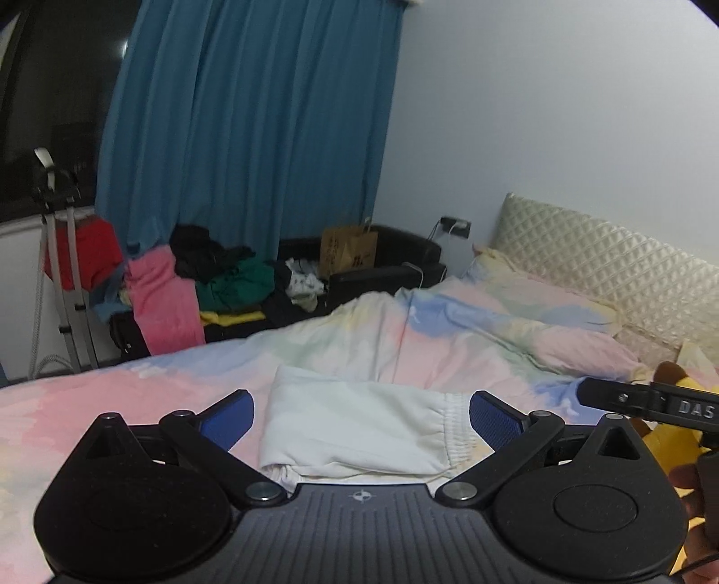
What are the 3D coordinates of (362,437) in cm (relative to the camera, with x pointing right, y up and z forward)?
(-0.4, -21.0, 54.1)

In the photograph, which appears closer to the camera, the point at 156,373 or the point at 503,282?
the point at 156,373

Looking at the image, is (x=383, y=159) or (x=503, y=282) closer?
(x=503, y=282)

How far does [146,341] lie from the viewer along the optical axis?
3.530 feet

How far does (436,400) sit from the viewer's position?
579 mm

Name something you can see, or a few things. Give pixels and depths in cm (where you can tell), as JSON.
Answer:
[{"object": "pastel bedspread", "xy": [135, 395], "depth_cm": 53.9}, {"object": "quilted headboard", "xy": [607, 265], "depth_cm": 114.0}, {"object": "blue curtain", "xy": [252, 126], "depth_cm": 159.8}, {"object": "metal stand", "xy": [55, 262]}, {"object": "folded white garment", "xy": [355, 427], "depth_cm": 55.8}]

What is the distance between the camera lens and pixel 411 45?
69.83 inches

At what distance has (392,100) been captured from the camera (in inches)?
79.56

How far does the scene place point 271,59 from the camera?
1448 millimetres

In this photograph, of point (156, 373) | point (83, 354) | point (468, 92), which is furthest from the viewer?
point (468, 92)

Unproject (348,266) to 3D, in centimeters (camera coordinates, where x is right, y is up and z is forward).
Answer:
(-9.3, 27.3, 193.7)

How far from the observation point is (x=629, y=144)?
100.5cm

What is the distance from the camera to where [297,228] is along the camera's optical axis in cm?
203.9

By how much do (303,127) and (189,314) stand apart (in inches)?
51.75

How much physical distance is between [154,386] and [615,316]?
1.484 m

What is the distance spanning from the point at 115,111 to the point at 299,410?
164.1cm

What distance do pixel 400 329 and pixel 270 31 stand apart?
1834 mm

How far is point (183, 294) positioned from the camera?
1.266 m
